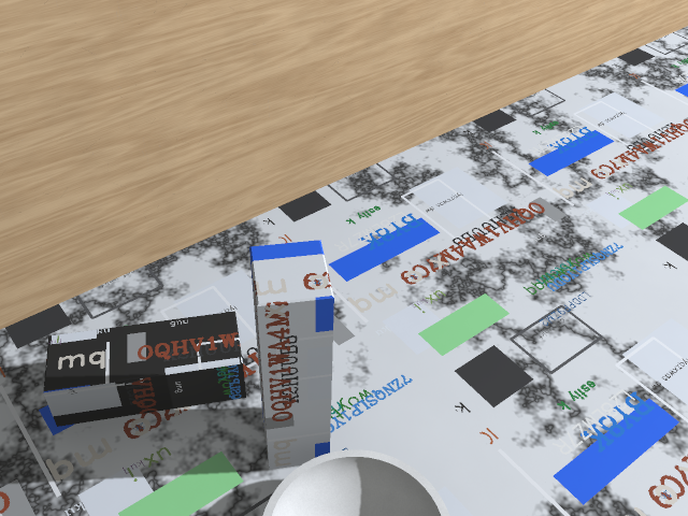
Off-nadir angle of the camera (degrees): 47
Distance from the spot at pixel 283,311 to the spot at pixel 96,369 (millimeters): 147
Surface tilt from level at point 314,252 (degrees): 0
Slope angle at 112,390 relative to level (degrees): 90
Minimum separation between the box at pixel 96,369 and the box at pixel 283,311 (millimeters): 14
